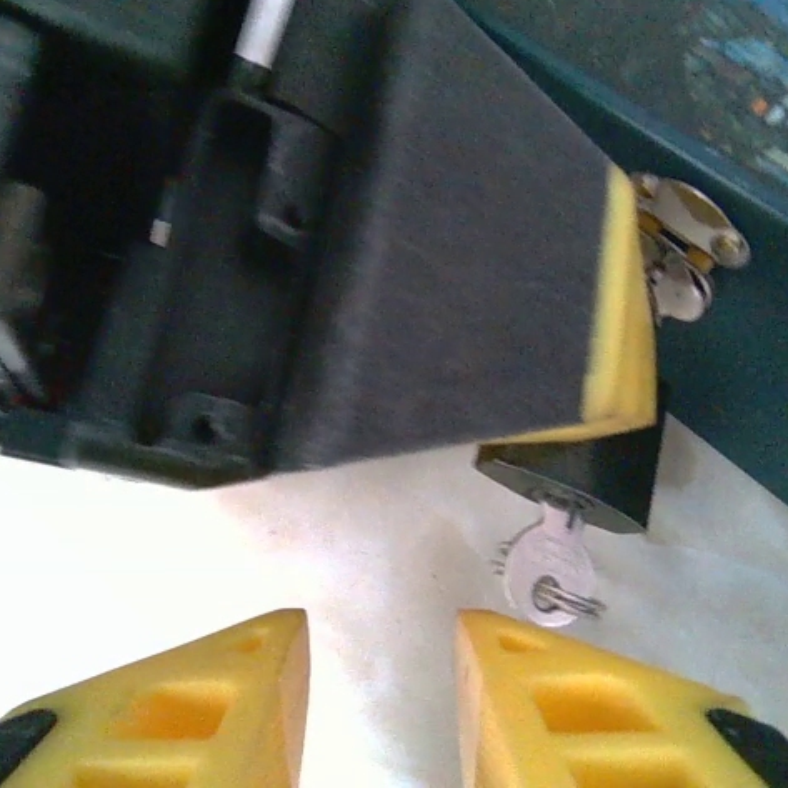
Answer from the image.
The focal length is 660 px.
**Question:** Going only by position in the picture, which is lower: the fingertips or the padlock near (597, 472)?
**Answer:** In the picture, the fingertips appear lower than the padlock near (597, 472).

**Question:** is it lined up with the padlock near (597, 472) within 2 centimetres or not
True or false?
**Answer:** false

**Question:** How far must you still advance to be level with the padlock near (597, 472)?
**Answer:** Roughly 0.025 metres ahead of the tips.

